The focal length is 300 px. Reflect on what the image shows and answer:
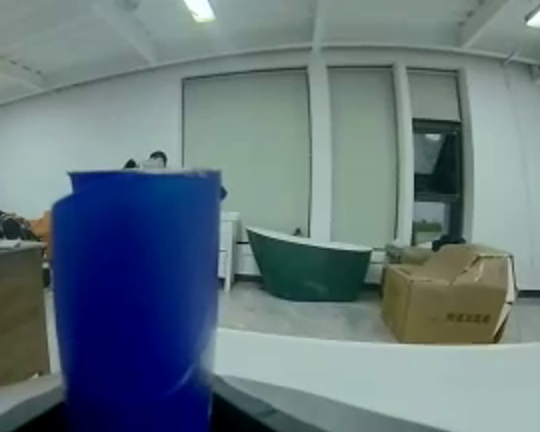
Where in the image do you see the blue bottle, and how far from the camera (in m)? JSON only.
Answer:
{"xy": [137, 329], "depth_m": 0.057}

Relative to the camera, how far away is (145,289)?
0.058 metres

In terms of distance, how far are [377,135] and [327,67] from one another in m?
0.949

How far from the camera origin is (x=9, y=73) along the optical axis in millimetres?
2746

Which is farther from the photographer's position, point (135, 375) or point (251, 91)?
point (251, 91)

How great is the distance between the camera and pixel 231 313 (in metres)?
2.491

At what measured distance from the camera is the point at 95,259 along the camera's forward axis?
2.16 inches

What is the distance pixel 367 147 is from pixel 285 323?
221.9 cm

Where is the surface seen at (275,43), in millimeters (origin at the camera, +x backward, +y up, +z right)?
(-3277, 1922, 157)

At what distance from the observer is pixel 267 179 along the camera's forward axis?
3.643 meters

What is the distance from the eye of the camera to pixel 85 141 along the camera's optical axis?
3.625 meters

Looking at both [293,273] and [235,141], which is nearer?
[293,273]

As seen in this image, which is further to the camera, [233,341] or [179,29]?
[179,29]

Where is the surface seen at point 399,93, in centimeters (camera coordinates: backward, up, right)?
(-345.9, 135.1, 150.9)

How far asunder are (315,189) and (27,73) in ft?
13.548

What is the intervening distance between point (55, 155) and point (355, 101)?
13.520 ft

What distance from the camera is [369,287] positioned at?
352.3cm

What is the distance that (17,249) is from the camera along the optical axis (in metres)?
0.797
